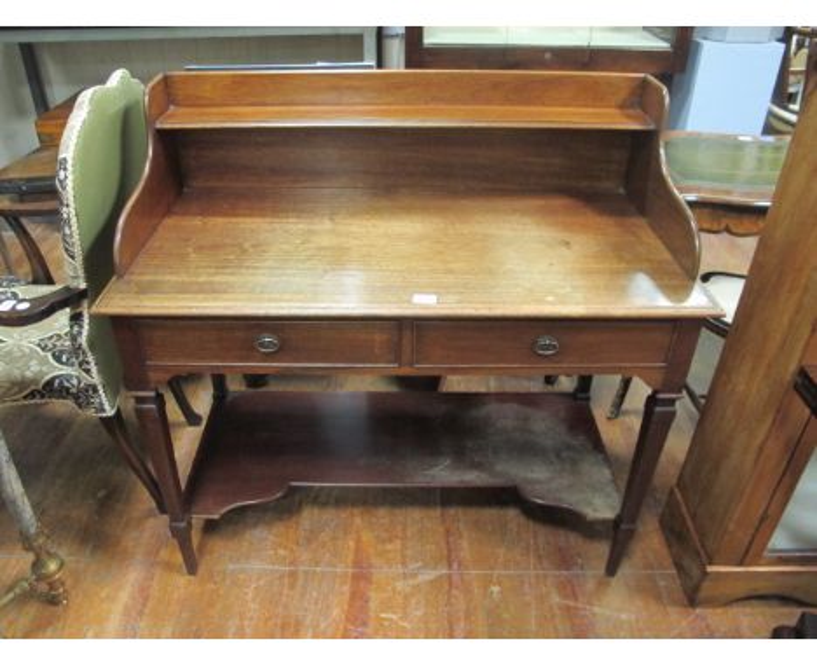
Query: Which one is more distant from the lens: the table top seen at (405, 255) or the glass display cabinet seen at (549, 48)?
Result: glass display cabinet
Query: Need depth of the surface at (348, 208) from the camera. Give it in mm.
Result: 1707
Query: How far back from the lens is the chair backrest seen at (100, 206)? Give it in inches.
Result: 63.7
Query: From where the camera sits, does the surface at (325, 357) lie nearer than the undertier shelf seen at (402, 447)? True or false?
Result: True.
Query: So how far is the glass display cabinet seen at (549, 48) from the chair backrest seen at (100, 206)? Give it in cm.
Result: 165.2
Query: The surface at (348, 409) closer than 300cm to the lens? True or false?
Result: True.
